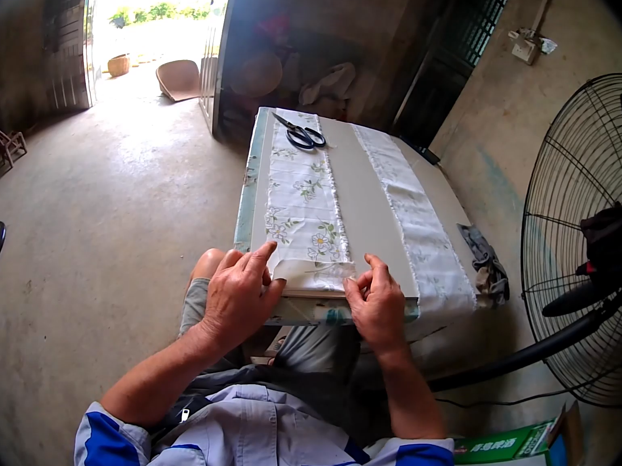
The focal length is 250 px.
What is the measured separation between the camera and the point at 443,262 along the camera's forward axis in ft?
1.592

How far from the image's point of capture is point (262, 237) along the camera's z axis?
1.315 feet

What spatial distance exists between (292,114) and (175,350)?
680mm

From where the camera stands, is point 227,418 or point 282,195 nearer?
point 227,418

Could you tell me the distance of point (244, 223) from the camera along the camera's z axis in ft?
1.374

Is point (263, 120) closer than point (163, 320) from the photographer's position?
Yes

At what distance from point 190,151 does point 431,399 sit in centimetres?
169.1

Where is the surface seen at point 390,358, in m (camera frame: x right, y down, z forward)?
(0.109, 0.170, 0.294)

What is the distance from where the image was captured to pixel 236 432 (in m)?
0.240

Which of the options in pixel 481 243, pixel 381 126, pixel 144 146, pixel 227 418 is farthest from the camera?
pixel 381 126

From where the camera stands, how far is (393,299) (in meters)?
0.315

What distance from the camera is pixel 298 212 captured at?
456 millimetres

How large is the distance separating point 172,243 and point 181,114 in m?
1.263

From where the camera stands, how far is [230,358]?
477 mm

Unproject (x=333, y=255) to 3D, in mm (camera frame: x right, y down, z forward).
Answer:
(37, 38, 418)

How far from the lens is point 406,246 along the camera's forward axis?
0.480 metres

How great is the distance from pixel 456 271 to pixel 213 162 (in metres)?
1.401

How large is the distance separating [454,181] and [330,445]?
94.7 centimetres

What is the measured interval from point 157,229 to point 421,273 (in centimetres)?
112.2

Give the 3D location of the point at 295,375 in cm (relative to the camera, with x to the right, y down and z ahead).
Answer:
(-3.1, 29.8, 45.9)

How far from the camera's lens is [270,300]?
1.047 feet

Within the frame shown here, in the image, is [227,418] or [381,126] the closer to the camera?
[227,418]

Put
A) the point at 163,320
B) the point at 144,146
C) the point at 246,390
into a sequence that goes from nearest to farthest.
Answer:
the point at 246,390 → the point at 163,320 → the point at 144,146
